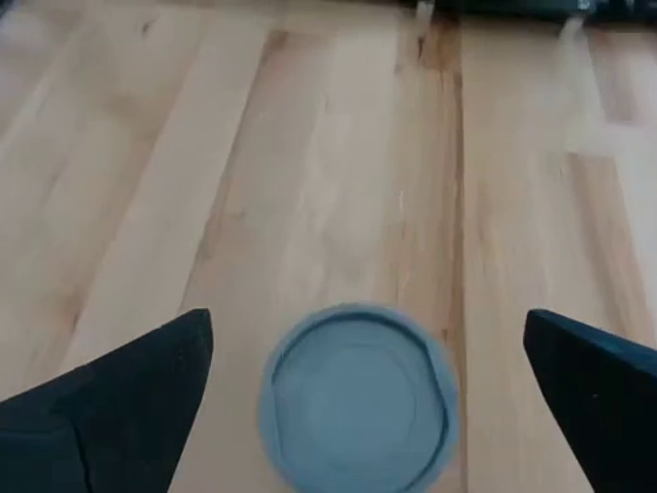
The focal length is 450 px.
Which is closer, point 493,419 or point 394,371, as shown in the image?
point 394,371

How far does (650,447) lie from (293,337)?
0.345 feet

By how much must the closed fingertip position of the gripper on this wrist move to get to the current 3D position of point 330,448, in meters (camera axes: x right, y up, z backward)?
(-0.011, -0.044, -0.029)

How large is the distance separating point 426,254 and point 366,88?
12.8 cm

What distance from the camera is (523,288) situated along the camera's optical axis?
8.91 inches

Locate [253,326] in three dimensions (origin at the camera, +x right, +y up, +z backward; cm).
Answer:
(-3.6, -3.8, -21.4)

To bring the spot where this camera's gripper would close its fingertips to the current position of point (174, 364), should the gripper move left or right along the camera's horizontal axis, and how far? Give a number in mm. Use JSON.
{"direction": "left", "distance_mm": 40}

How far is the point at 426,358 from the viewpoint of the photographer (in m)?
0.152

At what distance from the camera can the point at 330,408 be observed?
0.144 m

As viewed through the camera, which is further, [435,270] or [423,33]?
[423,33]

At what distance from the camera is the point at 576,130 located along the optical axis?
0.281 meters

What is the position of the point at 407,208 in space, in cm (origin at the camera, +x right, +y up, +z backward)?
(4.4, 2.1, -24.9)

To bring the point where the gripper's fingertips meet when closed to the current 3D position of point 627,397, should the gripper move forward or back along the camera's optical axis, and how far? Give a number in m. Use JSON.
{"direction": "back", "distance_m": 0.034}

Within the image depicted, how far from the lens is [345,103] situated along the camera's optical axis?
0.946 feet

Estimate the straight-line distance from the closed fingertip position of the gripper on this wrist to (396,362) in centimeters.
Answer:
4.8

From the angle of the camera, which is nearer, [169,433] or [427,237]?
[169,433]

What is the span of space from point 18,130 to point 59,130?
0.083 feet

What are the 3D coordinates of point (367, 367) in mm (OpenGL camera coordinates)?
(13, -41, -150)

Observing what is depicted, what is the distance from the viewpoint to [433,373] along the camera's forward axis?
15.0cm

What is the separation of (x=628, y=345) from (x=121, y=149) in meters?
0.268

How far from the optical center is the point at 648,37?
33.0 cm

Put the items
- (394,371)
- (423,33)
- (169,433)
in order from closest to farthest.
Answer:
(169,433), (394,371), (423,33)

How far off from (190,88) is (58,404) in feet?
0.883

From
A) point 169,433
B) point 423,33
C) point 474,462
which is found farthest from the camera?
point 423,33

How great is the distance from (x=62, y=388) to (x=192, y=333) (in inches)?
1.13

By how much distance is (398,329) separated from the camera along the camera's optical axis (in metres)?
0.157

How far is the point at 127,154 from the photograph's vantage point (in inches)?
10.40
